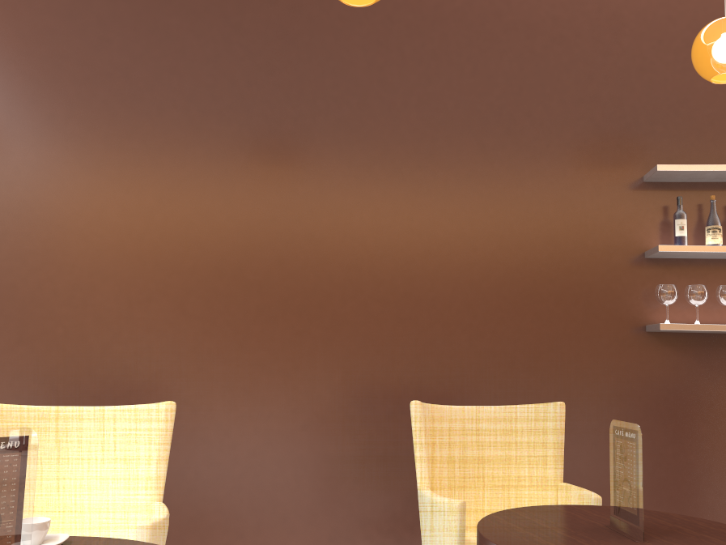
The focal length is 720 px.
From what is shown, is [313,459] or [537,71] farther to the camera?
[537,71]

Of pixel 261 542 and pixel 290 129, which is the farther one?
pixel 290 129

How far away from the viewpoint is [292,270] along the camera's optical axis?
3.91 meters

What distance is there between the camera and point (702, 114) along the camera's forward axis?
163 inches

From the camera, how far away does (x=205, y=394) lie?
147 inches

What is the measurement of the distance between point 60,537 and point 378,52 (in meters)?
3.10

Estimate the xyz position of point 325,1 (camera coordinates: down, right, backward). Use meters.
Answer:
(-1.55, -0.21, -4.11)

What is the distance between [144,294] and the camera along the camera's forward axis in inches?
146

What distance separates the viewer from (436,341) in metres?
4.00

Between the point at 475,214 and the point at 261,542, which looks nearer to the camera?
the point at 261,542

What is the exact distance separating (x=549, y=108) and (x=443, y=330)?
4.75 ft

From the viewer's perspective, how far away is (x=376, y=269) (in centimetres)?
400

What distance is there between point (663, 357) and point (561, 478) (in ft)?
4.29

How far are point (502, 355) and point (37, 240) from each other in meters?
2.51

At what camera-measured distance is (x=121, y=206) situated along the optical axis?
3.71 meters

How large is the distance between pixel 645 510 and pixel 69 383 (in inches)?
105

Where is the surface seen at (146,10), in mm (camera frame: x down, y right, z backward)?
(-1397, -1151, -3854)

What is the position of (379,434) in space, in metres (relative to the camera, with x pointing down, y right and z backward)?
(0.88, 0.09, -3.90)

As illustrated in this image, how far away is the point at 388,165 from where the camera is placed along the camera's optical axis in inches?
160

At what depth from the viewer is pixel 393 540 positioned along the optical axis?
3.85m

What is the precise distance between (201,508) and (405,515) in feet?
3.55
